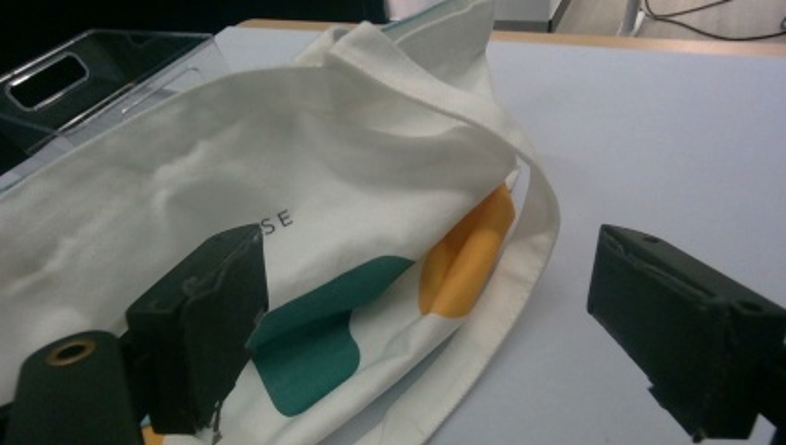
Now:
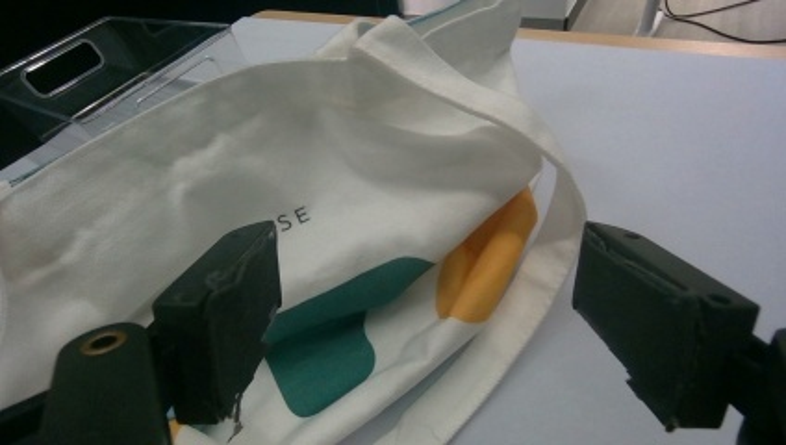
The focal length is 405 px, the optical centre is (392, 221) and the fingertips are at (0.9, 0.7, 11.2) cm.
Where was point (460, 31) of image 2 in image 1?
[434, 35]
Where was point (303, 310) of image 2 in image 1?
[287, 311]
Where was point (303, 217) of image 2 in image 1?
[285, 221]
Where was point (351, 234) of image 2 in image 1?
[333, 235]
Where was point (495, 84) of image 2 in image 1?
[471, 85]
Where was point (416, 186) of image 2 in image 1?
[394, 186]
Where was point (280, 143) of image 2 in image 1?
[262, 149]
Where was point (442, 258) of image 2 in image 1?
[422, 256]
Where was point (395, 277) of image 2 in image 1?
[377, 275]
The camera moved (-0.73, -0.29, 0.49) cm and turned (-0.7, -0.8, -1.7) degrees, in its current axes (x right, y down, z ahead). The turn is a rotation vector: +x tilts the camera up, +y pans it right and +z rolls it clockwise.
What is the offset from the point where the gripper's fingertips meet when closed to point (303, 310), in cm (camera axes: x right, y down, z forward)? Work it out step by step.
In image 1: (287, 311)
Lens distortion: small
Without the rotation = (287, 311) rotated by (0.7, 0.8, 1.7) degrees = (291, 302)
Disparity in x = 291 - 303 = -12 px
Pixels from centre = 291 - 392 = -101 px
Depth = (focal length * move right - pixels from centre * move ahead) / disparity = (405 * (-0.73) - (-101) * 0.49) / (-12) = (-295.65 - (-49.49)) / (-12) = -246.16 / (-12) = 20.5 cm
Right of the camera = (x - centre x) * depth / focal length = (303 - 392) * 20.5 / 405 = -4.5 cm
Down from the camera = (y - centre y) * depth / focal length = (310 - 221) * 20.5 / 405 = 4.5 cm
Offset = (right, down, depth) - fingertips = (-4.5, 4.5, 20.5) - (0.9, 0.7, 11.2) = (-5.4, 3.8, 9.3) cm
Would closing now pinch that exact spot? no
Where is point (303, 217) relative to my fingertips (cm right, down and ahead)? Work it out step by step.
In image 1: (285, 221)
Lens distortion: small
Without the rotation = (285, 221) rotated by (0.7, 0.8, 1.7) degrees = (291, 213)
Disparity in x = 291 - 303 = -12 px
Pixels from centre = 291 - 392 = -101 px
Depth = (focal length * move right - pixels from centre * move ahead) / disparity = (405 * (-0.73) - (-101) * 0.49) / (-12) = (-295.65 - (-49.49)) / (-12) = -246.16 / (-12) = 20.5 cm
Right of the camera = (x - centre x) * depth / focal length = (303 - 392) * 20.5 / 405 = -4.5 cm
Down from the camera = (y - centre y) * depth / focal length = (217 - 221) * 20.5 / 405 = -0.2 cm
Offset = (right, down, depth) - fingertips = (-4.5, -0.2, 20.5) - (0.9, 0.7, 11.2) = (-5.4, -0.9, 9.3) cm
Would closing now pinch that exact spot? no
